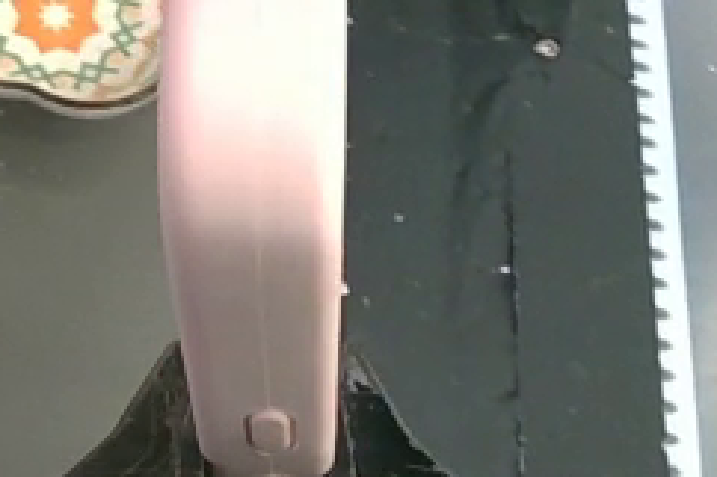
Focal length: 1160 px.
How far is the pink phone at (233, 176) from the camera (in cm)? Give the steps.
Physical size: about 1.2 cm
Endpoints: (158, 176), (342, 176)
Apparent size = 342 - 158 = 184 px
Distance = focal length * physical size / apparent size = 1160 * 1.2 / 184 = 7.6 cm
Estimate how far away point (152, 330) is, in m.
0.36
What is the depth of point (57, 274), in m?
0.36
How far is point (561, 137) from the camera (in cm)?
41.9
